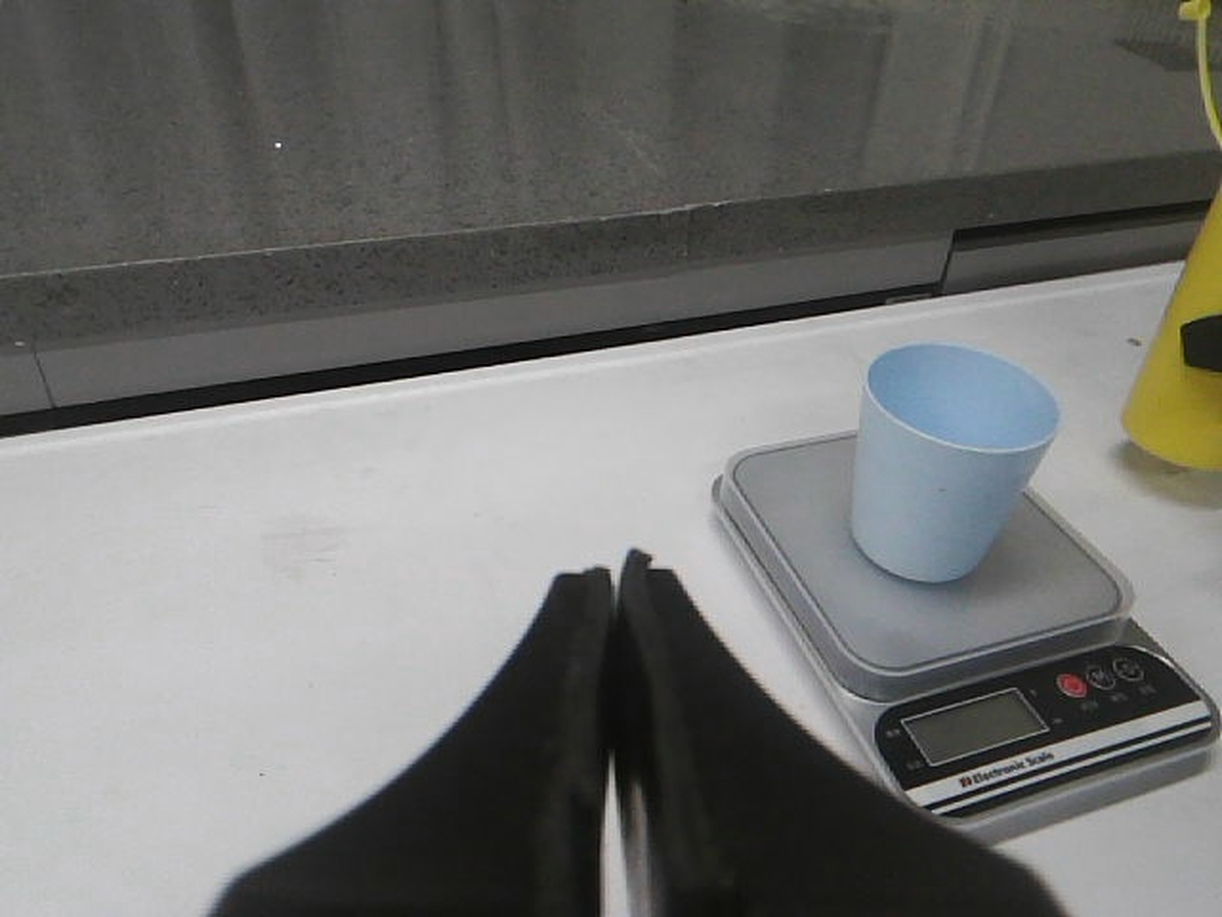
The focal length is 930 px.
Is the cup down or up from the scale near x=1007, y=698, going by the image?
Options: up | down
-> up
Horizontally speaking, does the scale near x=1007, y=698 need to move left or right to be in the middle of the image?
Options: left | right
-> left
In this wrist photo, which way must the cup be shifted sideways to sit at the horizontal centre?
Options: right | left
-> left
